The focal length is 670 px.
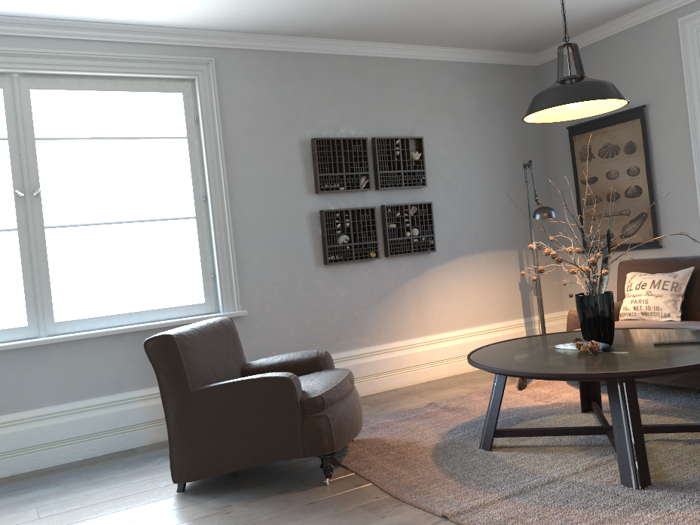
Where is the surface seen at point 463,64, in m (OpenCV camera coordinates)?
(0.98, -1.72, 5.81)

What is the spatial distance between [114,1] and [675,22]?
4.01 metres

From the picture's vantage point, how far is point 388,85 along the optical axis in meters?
5.42

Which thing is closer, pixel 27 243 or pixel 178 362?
pixel 178 362

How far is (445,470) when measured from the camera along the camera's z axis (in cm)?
319

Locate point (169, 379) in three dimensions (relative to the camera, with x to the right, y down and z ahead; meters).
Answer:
(-0.88, 0.57, 3.26)

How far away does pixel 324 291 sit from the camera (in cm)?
504

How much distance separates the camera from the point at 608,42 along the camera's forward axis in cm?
556

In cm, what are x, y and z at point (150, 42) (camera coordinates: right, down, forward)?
(-135, -148, 447)

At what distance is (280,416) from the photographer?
10.3ft

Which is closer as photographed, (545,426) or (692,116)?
(545,426)

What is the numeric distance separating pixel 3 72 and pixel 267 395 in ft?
8.75

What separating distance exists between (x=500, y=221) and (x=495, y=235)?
0.14 meters

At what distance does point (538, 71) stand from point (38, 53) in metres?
4.30

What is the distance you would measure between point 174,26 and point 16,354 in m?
2.34

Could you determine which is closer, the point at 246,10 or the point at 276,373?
the point at 276,373

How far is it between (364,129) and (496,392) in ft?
8.55

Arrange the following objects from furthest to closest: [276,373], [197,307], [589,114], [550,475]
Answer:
[197,307] → [589,114] → [276,373] → [550,475]

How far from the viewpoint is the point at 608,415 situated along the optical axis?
385 centimetres

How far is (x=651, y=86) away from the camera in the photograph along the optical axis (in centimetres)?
527

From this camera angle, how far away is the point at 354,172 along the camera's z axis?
203 inches

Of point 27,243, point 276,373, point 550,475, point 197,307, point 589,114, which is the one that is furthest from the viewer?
point 197,307

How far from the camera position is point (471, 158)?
581cm
